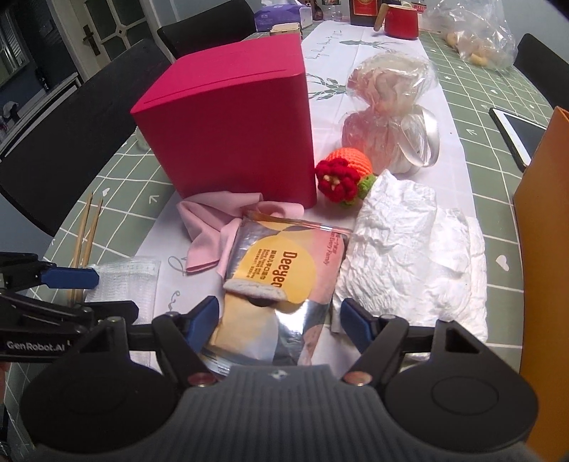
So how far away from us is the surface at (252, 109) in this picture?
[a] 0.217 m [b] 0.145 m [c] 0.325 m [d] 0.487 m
b
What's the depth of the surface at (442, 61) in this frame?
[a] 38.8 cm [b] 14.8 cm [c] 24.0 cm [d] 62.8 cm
a
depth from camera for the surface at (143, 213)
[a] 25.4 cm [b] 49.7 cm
a
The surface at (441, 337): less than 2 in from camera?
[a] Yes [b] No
b
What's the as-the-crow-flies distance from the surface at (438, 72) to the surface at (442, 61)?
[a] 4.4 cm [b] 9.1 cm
b
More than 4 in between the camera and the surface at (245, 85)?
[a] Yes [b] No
a
